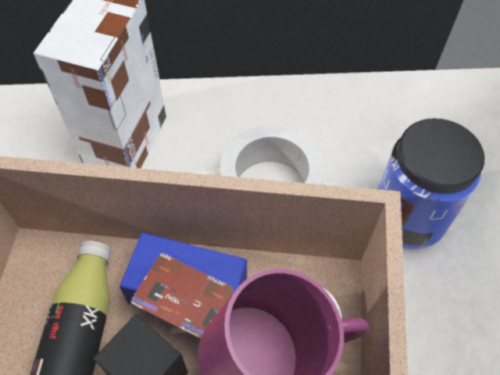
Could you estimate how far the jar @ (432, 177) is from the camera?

Approximately 19.0 inches.

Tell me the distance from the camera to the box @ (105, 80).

Approximately 19.2 inches.

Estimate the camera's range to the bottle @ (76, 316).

Approximately 19.2 inches.

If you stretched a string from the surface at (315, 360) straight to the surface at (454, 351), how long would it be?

Approximately 7.4 inches.

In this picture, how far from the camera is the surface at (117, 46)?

Approximately 19.4 inches.

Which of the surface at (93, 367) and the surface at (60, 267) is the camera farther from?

The surface at (60, 267).

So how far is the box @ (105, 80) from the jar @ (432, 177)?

Approximately 11.6 inches.

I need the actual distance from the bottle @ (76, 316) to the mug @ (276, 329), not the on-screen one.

Approximately 6.8 inches.

